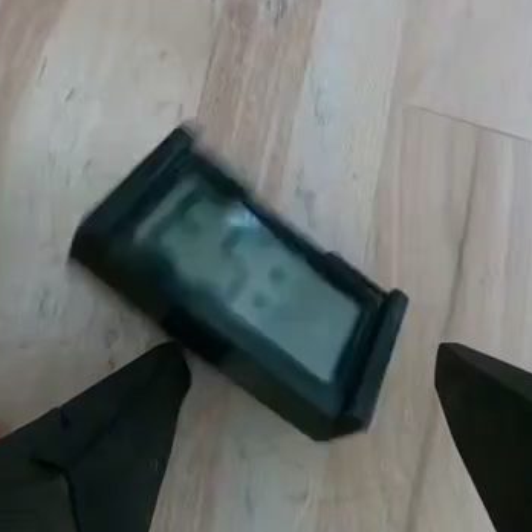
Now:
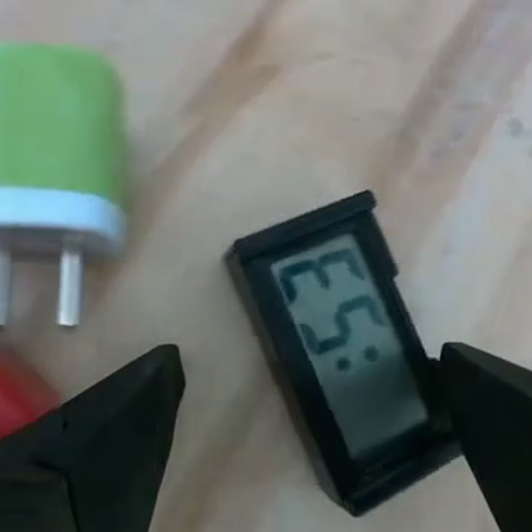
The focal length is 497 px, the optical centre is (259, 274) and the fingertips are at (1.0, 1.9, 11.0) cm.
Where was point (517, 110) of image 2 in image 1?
out of view
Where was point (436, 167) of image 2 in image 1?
[281, 32]
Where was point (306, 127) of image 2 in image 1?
[123, 36]
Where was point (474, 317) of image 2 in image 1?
[372, 177]
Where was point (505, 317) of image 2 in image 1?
[402, 165]
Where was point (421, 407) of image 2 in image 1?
[349, 303]
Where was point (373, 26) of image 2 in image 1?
out of view
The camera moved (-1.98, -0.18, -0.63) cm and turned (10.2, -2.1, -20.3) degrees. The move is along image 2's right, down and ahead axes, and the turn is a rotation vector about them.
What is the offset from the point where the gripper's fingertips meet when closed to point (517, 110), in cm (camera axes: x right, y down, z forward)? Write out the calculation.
In image 1: out of view, so can't triangulate
Depth by eye ≈ 12.7 cm
Right of the camera = (x − centre x) × depth ÷ focal length = (517 − 259) × 12.7 ÷ 497 = 6.6 cm
Down from the camera = (y − centre y) × depth ÷ focal length = (110 − 274) × 12.7 ÷ 497 = -4.2 cm
Offset = (right, down, depth) − fingertips = (6.6, -4.2, 12.7) − (1.0, 1.9, 11.0) = (5.6, -6.1, 1.7) cm
Is that point where the fingertips would close? no
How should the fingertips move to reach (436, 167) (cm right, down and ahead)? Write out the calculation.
In image 1: (281, 32)
Lens distortion: small
With the camera's turn undone = (281, 32) rotated by (-10.2, 2.1, 20.3) degrees = (360, 155)
Parallax in x = 360 − 436 = -76 px
Pixels from centre = 360 − 259 = 101 px
Depth = (focal length × move right − pixels from centre × move ahead) ÷ parallax = (497 × (-1.98) − 101 × (-0.63)) ÷ (-76) = (-984.06 − (-63.63)) ÷ (-76) = -920.43 ÷ (-76) = 12.1 cm
Right of the camera = (x − centre x) × depth ÷ focal length = (436 − 259) × 12.1 ÷ 497 = 4.3 cm
Down from the camera = (y − centre y) × depth ÷ focal length = (167 − 274) × 12.1 ÷ 497 = -2.6 cm
Offset = (right, down, depth) − fingertips = (4.3, -2.6, 12.1) − (1.0, 1.9, 11.0) = (3.3, -4.5, 1.1) cm
Is that point where the fingertips would close? no
